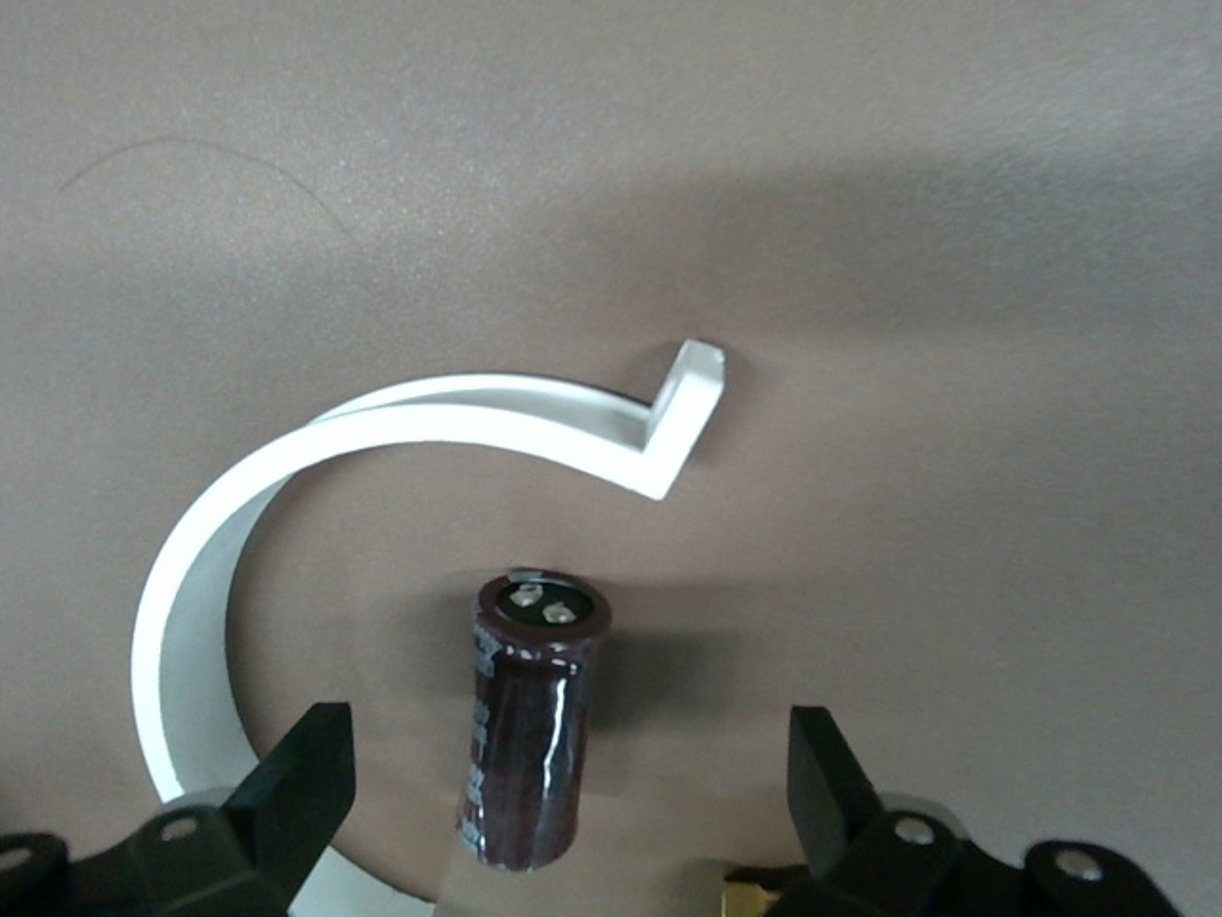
In a horizontally flipped, selfie-style version of this photo, is the white curved strip on the left or right?
Answer: right
Pulling the white curved strip to centre it in the picture: is the trailing edge its right or left side?
Answer: left
If the robot collected items in top-down order as shown in the photo, which of the dark brown capacitor or the white curved strip would be collected earlier?
Answer: the white curved strip
If a gradient fades the image to black at its top edge, which of the white curved strip or the dark brown capacitor would be dimmed more?
Answer: the white curved strip
